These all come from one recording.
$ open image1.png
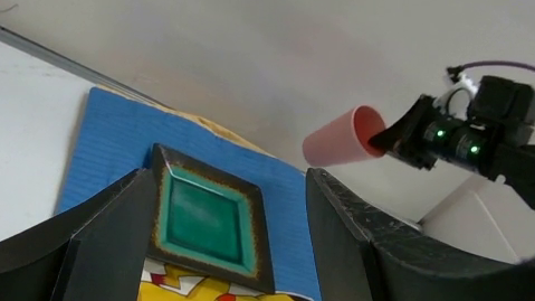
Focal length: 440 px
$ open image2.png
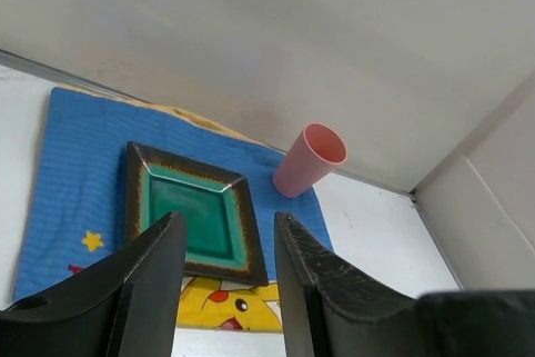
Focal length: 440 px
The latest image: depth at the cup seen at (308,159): 71.0 centimeters
